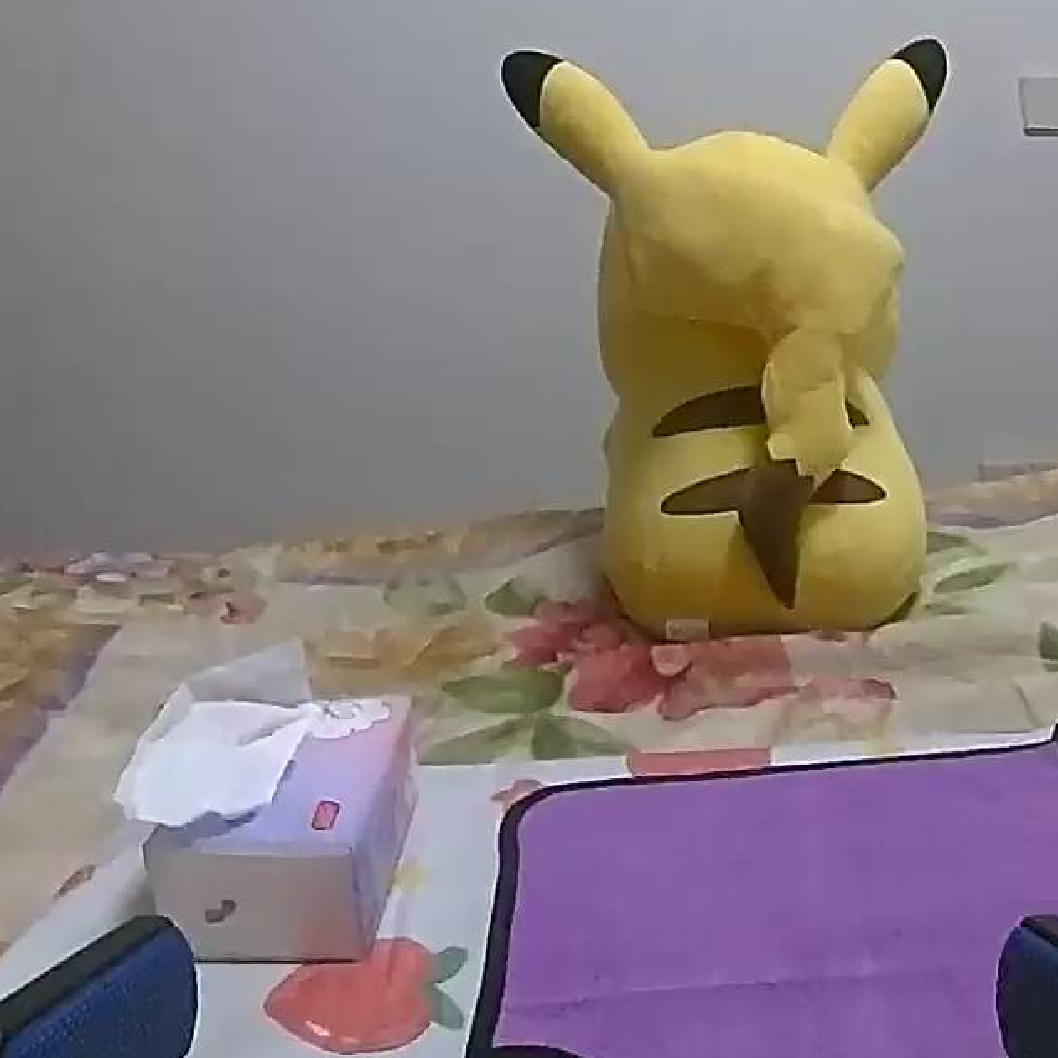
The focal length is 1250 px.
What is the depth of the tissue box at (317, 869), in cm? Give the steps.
Real size ≈ 7.4 cm
Endpoints: (274, 797), (367, 950)
Apparent size = √((367 - 274)² + (950 - 797)²) = 179 px
Depth = focal length × real size / apparent size = 1250 × 7.4 / 179 = 51.7 cm
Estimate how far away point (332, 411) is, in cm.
187.7
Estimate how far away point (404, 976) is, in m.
0.490
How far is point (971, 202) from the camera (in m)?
1.791
